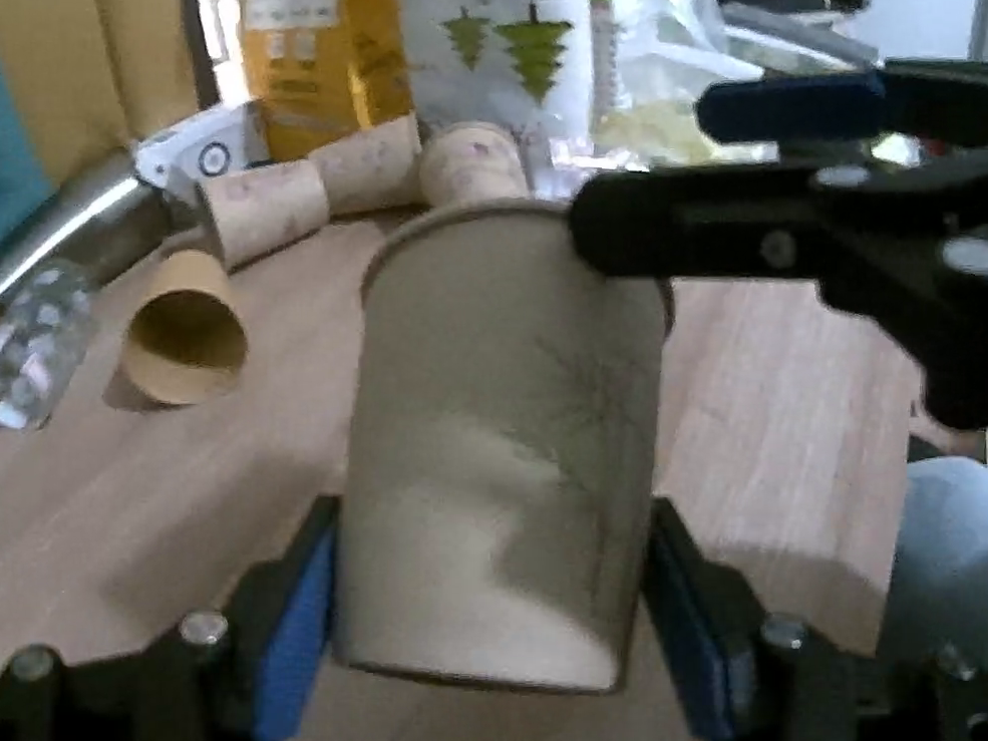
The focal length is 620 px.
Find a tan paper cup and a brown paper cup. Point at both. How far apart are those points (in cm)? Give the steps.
Tan paper cup: pixel (502, 440), depth ≈ 9.3 cm
Brown paper cup: pixel (262, 210), depth ≈ 38.6 cm
Gap across the image ≈ 19.2 cm
Depth gap = 38.6 - 9.3 = 29.3 cm
Straight-line distance = √(gap across the image² + depth gap²) = √(19.2² + 29.3²) = 35.0 cm
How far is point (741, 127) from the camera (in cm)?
15.9
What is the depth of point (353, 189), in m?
0.420
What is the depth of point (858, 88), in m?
0.132
